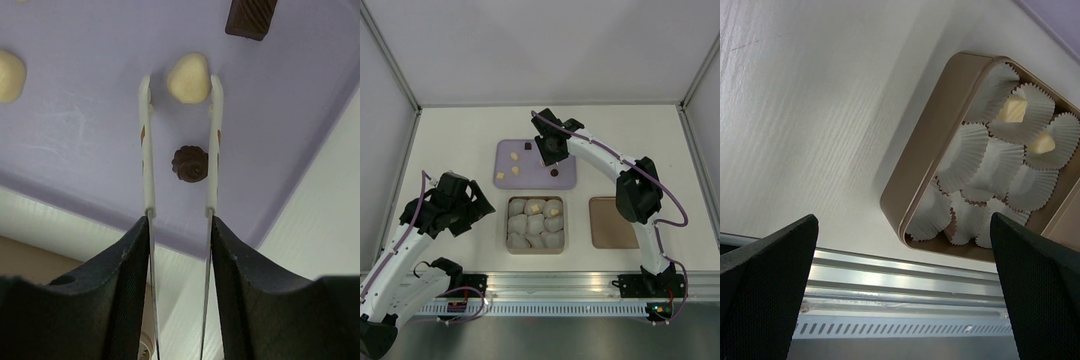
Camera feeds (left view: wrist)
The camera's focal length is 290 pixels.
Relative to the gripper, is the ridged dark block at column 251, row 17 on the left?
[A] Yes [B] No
[B] No
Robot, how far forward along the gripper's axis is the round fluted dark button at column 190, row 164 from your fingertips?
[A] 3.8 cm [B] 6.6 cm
[B] 6.6 cm
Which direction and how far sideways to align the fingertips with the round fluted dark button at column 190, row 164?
0.8 cm right
